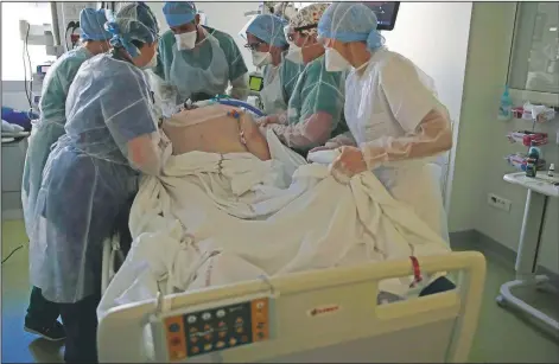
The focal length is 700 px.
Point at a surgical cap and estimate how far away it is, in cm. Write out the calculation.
Location: (268, 30)
Edge pixels: (252, 21), (287, 43)
Apparent size = sqrt((287 - 252)^2 + (43 - 21)^2) = 41 px
Physical size ≈ 23.9 cm
Depth = focal length * physical size / apparent size = 700 * 23.9 / 41 = 408.0 cm
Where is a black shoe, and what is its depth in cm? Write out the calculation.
Location: (46, 331)
Edge pixels: (24, 326), (65, 334)
Apparent size = sqrt((65 - 24)^2 + (334 - 326)^2) = 42 px
Physical size ≈ 21.7 cm
Depth = focal length * physical size / apparent size = 700 * 21.7 / 42 = 361.7 cm
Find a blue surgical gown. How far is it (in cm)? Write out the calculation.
Location: (89, 178)
Edge pixels: (54, 301), (120, 62)
Apparent size = sqrt((120 - 54)^2 + (301 - 62)^2) = 248 px
Physical size ≈ 104.9 cm
Depth = focal length * physical size / apparent size = 700 * 104.9 / 248 = 296.1 cm
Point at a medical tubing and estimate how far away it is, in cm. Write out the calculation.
Location: (241, 106)
Edge pixels: (216, 99), (265, 114)
Apparent size = sqrt((265 - 216)^2 + (114 - 99)^2) = 51 px
Physical size ≈ 27.5 cm
Depth = focal length * physical size / apparent size = 700 * 27.5 / 51 = 377.5 cm
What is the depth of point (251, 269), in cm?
252.7
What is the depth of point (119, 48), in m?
2.936
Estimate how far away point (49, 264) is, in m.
3.019
